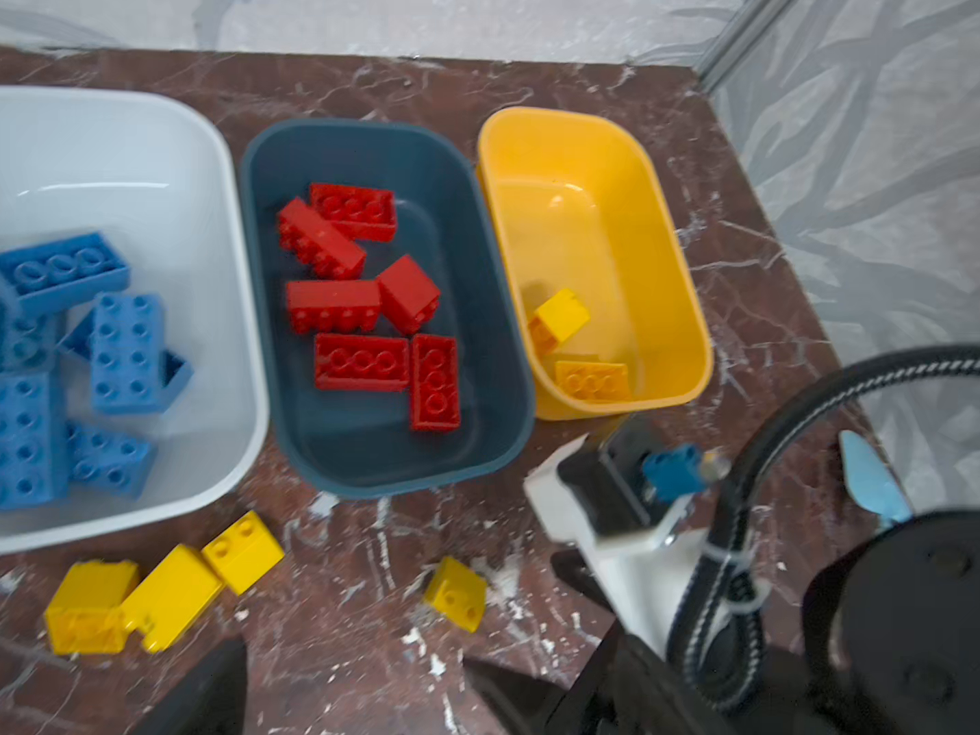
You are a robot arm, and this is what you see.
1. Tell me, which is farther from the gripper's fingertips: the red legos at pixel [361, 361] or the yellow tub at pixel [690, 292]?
The yellow tub
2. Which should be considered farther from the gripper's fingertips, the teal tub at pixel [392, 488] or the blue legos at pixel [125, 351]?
The blue legos
